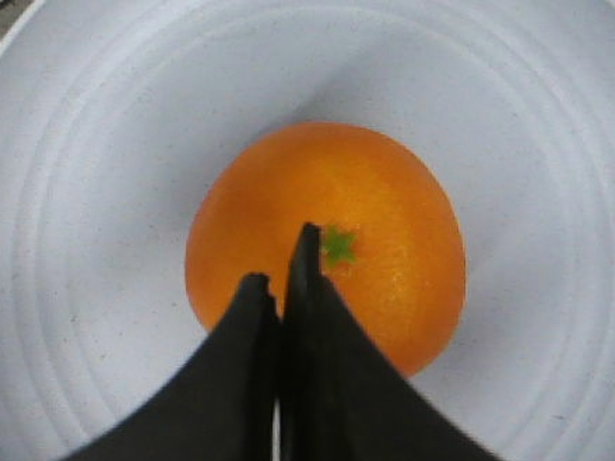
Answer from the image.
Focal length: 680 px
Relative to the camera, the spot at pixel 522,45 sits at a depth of 22 centimetres.
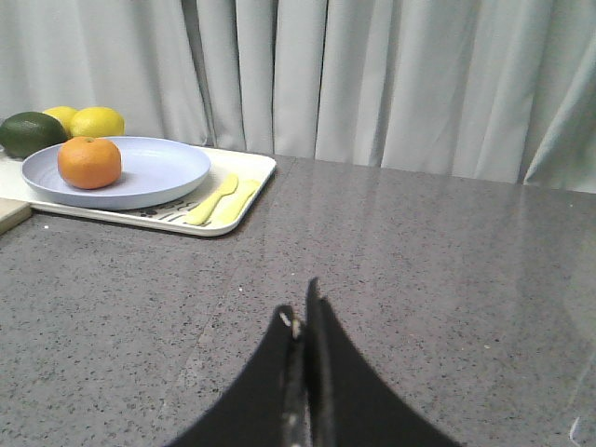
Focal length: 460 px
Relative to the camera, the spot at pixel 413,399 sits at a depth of 32 centimetres.
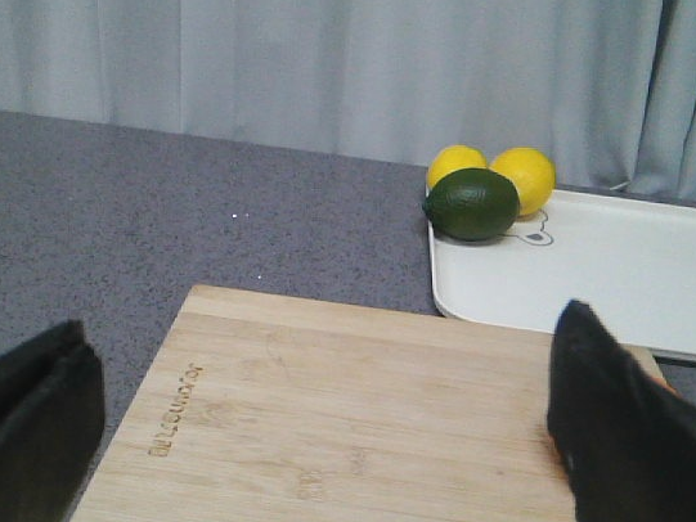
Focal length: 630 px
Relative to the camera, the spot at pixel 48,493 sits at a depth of 8 centimetres.
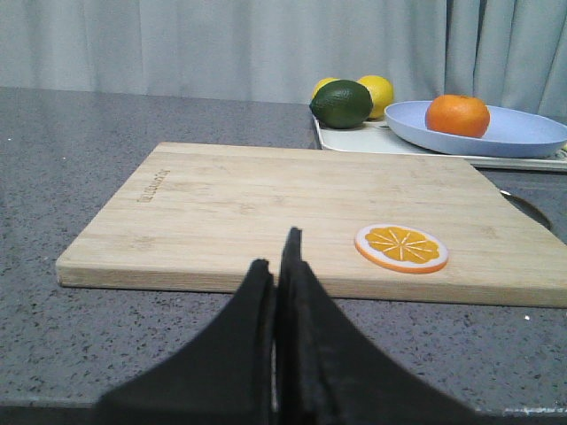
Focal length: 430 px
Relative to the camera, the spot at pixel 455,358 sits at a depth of 22 centimetres.
